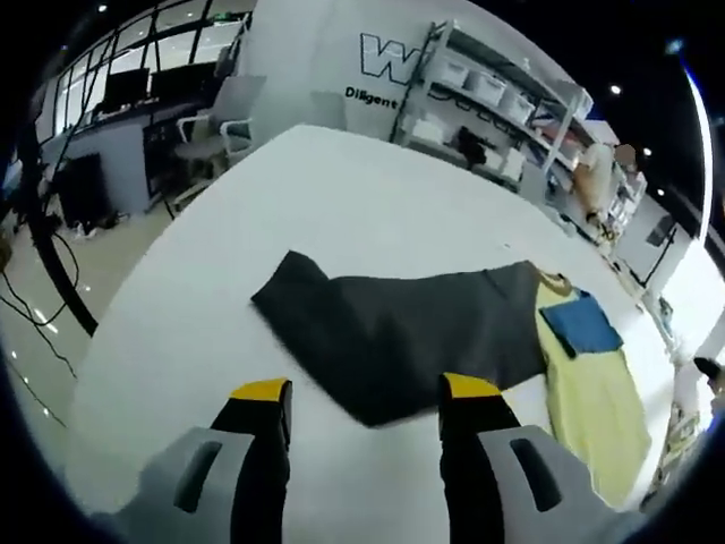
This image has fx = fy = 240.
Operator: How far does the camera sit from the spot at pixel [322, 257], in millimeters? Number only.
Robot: 214
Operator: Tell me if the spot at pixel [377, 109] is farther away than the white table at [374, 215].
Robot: yes
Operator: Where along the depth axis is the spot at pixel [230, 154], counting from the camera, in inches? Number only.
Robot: 47.4
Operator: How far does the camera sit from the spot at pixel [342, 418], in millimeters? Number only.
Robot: 117
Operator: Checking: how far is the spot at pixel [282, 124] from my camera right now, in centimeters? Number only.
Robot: 185.1
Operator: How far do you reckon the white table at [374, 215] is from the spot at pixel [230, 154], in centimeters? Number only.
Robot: 141.8
